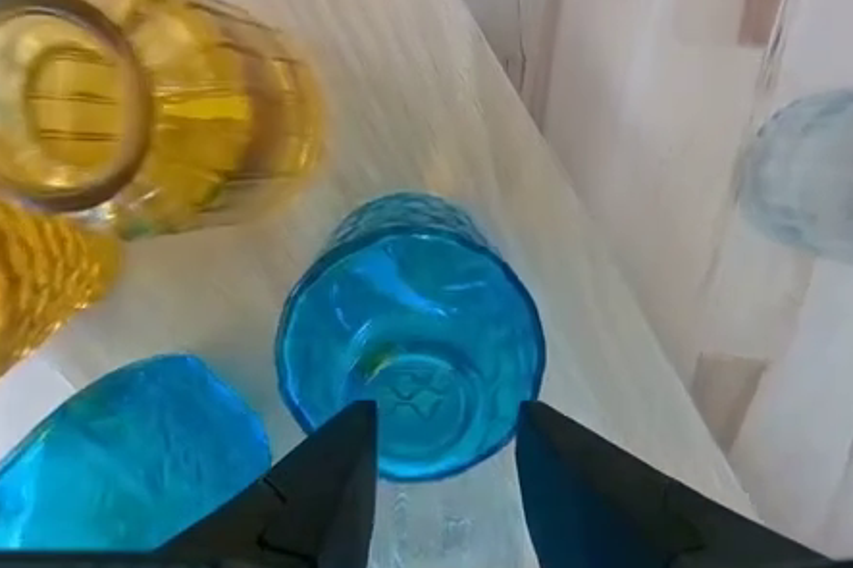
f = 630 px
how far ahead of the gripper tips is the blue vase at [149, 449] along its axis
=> 4.1 cm
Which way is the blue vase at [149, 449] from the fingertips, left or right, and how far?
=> left: 7.4 cm
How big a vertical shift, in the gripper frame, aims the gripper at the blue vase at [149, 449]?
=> down: 2.9 cm
